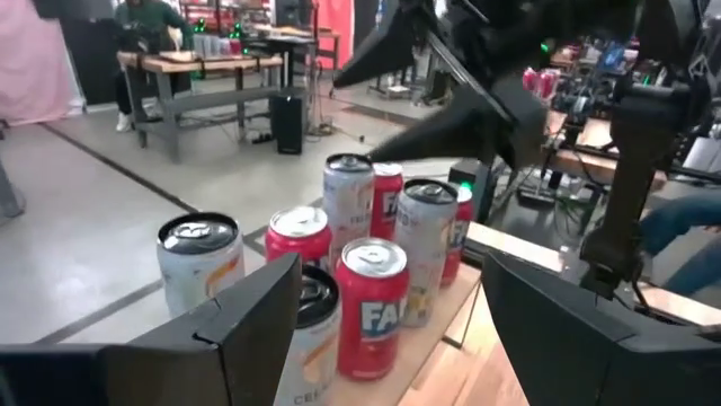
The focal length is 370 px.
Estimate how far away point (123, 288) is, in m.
1.826
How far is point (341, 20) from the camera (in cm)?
553.7
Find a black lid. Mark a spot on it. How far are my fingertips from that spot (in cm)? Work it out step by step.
Where the fingertips would meet: at (396, 270), depth ≈ 11.0 cm
Black lid: at (198, 232), depth ≈ 25.8 cm
Forward = object depth − fingertip depth = 25.8 − 11.0 = 14.8 cm
Right of the fingertips ≈ -12.6 cm
Down from the fingertips ≈ 0.0 cm
Distance = √(forward² + right² + down²) = √(14.8² + (-12.6)² + 0.0²) = 19.4 cm
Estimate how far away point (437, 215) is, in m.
0.335
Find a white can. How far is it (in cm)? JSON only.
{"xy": [201, 261], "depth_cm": 24.0}
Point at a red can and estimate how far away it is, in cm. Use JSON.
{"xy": [372, 272], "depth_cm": 28.8}
